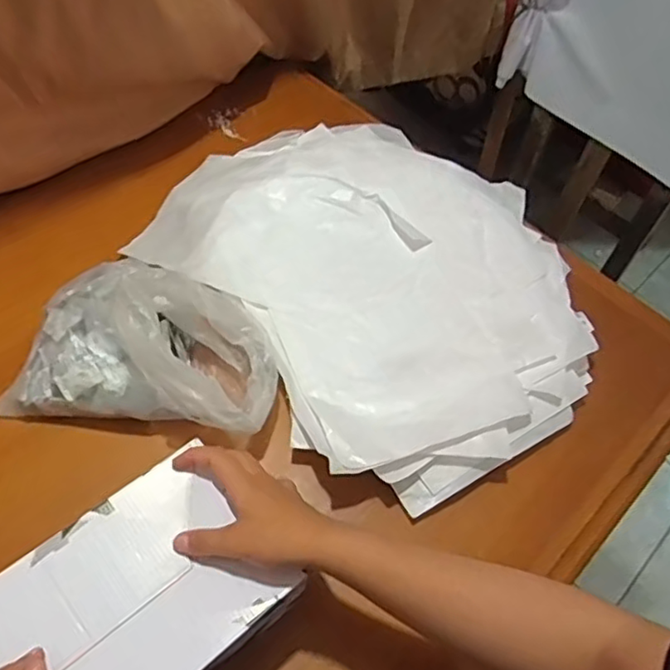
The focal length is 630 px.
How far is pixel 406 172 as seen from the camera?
2.689ft

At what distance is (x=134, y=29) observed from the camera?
2.315 feet

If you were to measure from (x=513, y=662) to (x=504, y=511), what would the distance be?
24.2cm

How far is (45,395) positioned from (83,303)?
0.099 m

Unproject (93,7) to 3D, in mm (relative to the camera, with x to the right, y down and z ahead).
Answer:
(-256, -347, 664)

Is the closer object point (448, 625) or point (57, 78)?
point (448, 625)

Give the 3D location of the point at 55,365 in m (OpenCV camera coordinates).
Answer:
(-0.275, 0.029, 0.622)

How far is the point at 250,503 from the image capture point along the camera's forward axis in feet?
1.565

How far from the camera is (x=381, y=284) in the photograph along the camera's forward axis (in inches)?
29.14

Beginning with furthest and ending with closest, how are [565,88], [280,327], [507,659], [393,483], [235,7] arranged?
[565,88] > [235,7] > [280,327] > [393,483] > [507,659]

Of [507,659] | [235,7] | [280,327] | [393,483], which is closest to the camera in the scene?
[507,659]

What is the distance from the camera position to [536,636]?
400mm

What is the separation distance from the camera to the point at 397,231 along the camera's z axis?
779mm

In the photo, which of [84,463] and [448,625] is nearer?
[448,625]

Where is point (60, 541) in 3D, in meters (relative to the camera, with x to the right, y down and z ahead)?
(-0.209, 0.156, 0.481)

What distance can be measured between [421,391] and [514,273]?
0.686ft

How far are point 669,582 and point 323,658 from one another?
1.137m

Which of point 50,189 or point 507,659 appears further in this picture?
point 50,189

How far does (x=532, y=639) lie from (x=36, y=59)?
738mm

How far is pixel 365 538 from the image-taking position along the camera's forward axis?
0.454 meters

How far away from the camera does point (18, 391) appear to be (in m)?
0.637

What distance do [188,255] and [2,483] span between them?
1.007ft

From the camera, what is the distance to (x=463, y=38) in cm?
114.6
